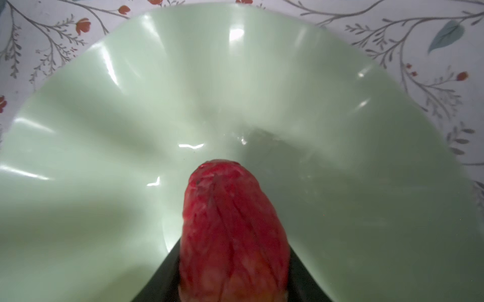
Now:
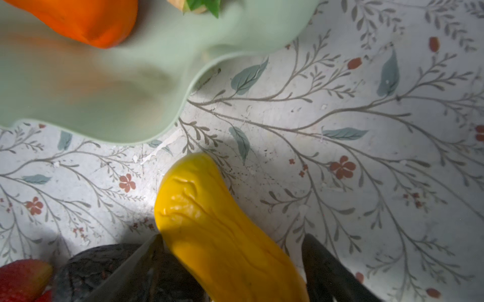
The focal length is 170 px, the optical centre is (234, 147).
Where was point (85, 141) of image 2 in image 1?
out of view
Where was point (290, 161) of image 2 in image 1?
out of view
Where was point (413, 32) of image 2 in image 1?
out of view
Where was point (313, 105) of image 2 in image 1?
out of view
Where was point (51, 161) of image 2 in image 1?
out of view
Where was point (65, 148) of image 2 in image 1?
out of view
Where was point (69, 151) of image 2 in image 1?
out of view
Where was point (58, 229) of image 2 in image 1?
out of view
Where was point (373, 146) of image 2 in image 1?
out of view
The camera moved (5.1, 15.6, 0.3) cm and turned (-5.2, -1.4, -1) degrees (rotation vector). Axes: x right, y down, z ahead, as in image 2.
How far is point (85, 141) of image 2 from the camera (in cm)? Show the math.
Match in image 1: out of view, so can't triangulate
Depth ≈ 14.1 cm
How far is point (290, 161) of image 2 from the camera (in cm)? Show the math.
Match in image 1: out of view, so can't triangulate
Depth ≈ 12.2 cm
